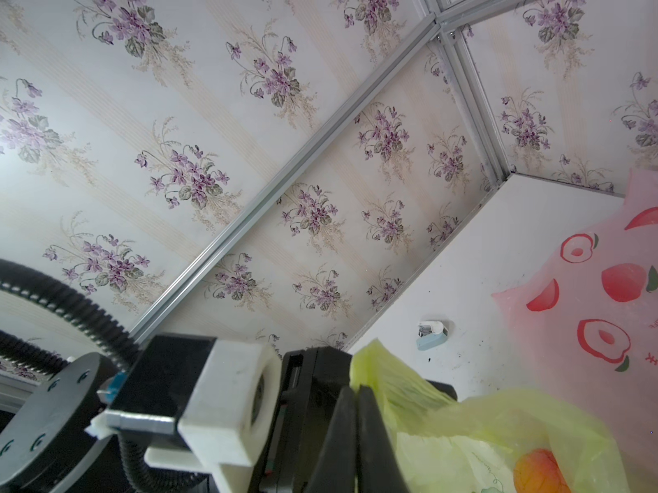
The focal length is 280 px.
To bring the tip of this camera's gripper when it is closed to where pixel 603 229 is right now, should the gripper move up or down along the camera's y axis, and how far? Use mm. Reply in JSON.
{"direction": "up", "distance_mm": 75}

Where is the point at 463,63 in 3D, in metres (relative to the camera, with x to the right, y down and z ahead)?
(0.288, -0.363, 0.562)

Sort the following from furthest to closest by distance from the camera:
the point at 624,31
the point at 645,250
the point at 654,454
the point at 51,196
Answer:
the point at 51,196 → the point at 645,250 → the point at 624,31 → the point at 654,454

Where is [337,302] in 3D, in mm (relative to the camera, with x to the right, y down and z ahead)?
(26, 137, 727)

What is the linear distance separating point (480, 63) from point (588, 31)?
8.00 inches

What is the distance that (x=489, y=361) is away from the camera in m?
0.463

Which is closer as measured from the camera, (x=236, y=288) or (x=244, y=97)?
(x=244, y=97)

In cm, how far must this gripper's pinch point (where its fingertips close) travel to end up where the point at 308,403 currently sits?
6.5

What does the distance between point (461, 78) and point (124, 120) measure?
64.1cm

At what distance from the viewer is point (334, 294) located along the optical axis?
0.716 meters

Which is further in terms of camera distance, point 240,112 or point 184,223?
point 184,223

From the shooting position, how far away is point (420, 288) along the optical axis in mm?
656

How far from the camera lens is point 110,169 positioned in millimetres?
487

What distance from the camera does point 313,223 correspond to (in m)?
0.629

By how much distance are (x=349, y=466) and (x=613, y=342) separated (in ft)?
1.672

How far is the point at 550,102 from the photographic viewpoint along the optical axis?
486 mm

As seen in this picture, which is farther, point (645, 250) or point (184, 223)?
point (184, 223)

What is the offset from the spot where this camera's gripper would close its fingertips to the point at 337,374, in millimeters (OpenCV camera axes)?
(-4, 18, 65)

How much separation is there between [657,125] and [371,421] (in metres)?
0.610

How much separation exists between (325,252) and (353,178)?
0.172m

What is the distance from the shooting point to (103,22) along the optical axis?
41.8cm

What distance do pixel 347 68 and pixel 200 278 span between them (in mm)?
474

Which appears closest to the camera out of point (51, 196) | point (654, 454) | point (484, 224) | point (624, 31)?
point (654, 454)

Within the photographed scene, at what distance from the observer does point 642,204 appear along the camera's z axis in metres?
0.368

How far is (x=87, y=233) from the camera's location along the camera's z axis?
511mm

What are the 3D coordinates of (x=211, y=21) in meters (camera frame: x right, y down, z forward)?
(-0.182, -0.331, 0.451)

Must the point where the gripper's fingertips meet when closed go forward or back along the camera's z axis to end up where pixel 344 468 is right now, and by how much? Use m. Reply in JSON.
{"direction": "back", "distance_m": 0.032}
